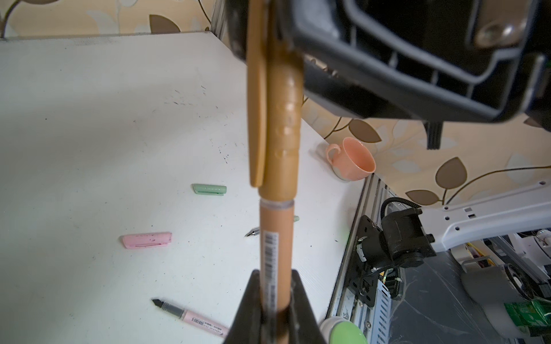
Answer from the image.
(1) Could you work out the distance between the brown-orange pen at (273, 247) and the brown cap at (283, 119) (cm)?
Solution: 3.8 centimeters.
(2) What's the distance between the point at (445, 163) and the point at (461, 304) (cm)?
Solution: 36.1 centimeters.
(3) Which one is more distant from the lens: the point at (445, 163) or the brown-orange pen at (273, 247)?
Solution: The point at (445, 163).
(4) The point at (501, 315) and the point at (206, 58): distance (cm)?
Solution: 106.9 centimeters.
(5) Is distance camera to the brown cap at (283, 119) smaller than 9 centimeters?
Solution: Yes.
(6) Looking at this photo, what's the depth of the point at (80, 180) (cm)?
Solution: 27.3 centimeters.
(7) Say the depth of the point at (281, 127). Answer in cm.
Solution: 5.4 centimeters.
